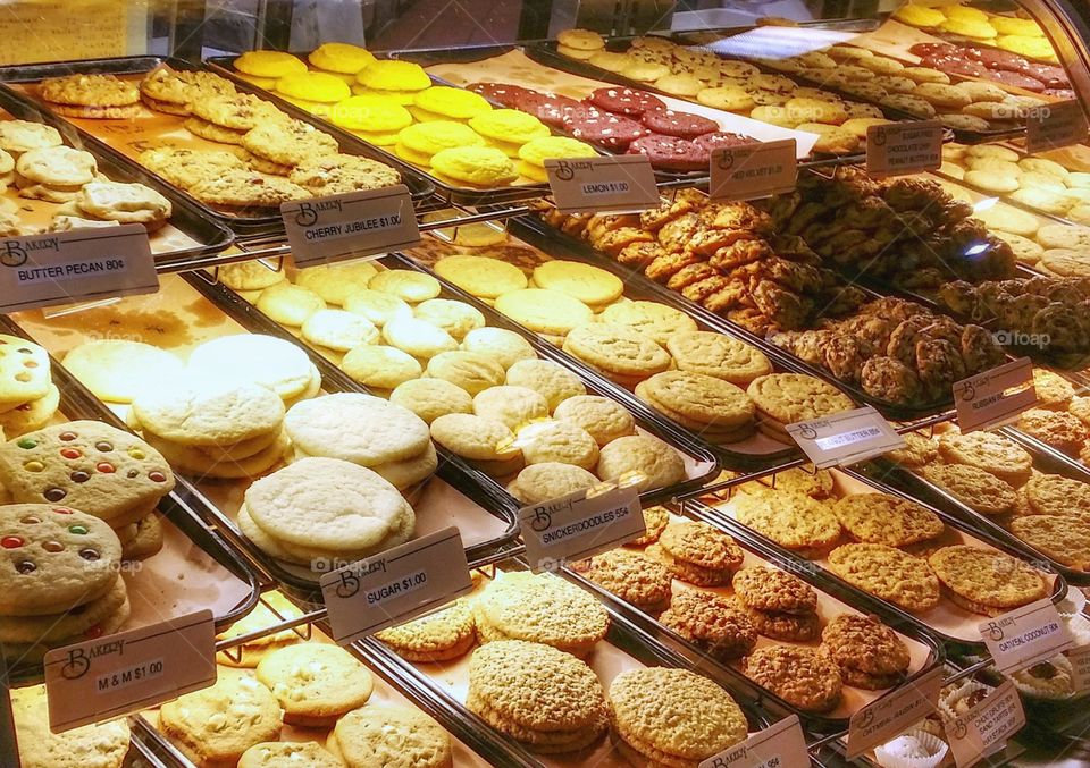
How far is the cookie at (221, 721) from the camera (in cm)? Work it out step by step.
Edge pixels: (179, 747), (271, 690)
True span: about 17.2 cm
Apparent span = sqrt((271 - 179)^2 + (747 - 690)^2) = 108 px
Focal length: about 1130 px
Depth = focal length * true span / apparent span = 1130 * 17.2 / 108 = 180.0 cm
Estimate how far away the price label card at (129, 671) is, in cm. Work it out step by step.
Edge pixels: (47, 693), (216, 648)
True span: about 20.7 cm
Apparent span = sqrt((216 - 47)^2 + (693 - 648)^2) = 175 px
Depth = focal length * true span / apparent span = 1130 * 20.7 / 175 = 133.7 cm
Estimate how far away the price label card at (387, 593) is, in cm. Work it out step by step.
Edge pixels: (326, 612), (466, 558)
True span: about 20.8 cm
Apparent span = sqrt((466 - 326)^2 + (612 - 558)^2) = 150 px
Depth = focal length * true span / apparent span = 1130 * 20.8 / 150 = 156.7 cm
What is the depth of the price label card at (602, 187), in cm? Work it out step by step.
Edge pixels: (549, 188), (656, 181)
True span: about 19.7 cm
Apparent span = sqrt((656 - 549)^2 + (188 - 181)^2) = 107 px
Depth = focal length * true span / apparent span = 1130 * 19.7 / 107 = 208.0 cm
